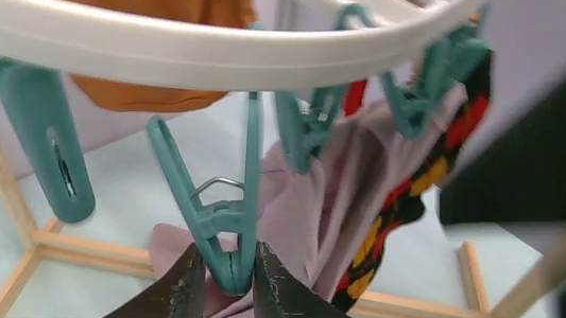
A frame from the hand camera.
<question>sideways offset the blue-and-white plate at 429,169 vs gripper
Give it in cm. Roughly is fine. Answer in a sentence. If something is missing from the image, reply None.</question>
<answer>None</answer>
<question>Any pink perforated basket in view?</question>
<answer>No</answer>
